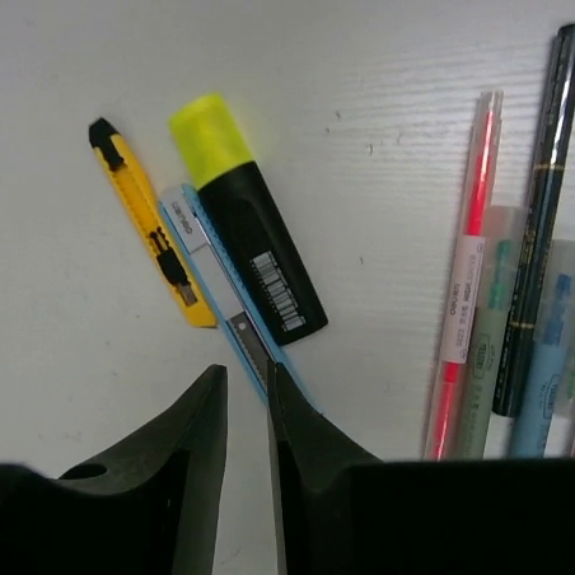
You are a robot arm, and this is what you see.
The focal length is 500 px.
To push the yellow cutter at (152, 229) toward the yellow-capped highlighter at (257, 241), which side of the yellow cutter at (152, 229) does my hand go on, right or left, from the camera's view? Left.
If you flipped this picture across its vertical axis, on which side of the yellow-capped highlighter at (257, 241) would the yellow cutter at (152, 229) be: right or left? Right.
